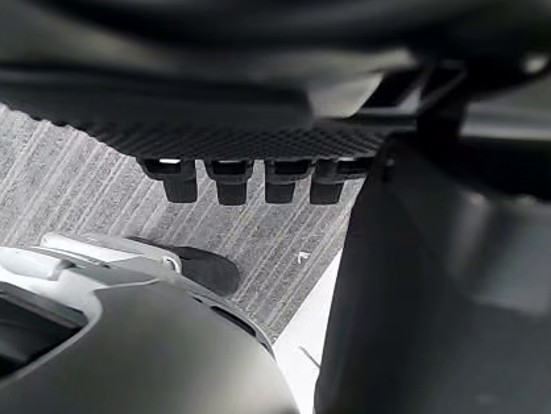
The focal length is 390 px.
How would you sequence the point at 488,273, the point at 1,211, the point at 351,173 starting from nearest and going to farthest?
the point at 488,273 < the point at 351,173 < the point at 1,211

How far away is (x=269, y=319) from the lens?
617 mm

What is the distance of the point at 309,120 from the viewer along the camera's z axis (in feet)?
0.228

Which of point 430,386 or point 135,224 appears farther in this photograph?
point 135,224

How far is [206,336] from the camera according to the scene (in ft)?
0.354

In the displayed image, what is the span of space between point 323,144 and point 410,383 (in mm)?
49

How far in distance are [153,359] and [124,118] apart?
5.3cm

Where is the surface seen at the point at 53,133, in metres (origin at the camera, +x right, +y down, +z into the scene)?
(-0.325, -0.107, 0.578)

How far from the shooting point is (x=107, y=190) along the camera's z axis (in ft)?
1.924

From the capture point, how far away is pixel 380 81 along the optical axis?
63mm

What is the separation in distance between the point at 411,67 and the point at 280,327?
599 mm

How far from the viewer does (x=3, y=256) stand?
195 millimetres

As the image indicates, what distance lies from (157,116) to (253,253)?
0.555 metres

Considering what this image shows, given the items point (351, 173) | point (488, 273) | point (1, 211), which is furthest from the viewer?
point (1, 211)

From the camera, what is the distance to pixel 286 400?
0.328 ft

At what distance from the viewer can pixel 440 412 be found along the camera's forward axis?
2.37 inches

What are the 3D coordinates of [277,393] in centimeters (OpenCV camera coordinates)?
(0.1, 5.0, 10.0)

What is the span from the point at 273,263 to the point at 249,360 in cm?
51.8

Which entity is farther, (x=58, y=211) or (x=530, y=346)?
(x=58, y=211)

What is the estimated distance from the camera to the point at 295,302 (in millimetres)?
627

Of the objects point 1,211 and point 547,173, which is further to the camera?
point 1,211

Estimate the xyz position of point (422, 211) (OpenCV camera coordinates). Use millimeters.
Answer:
(23, 1, 63)
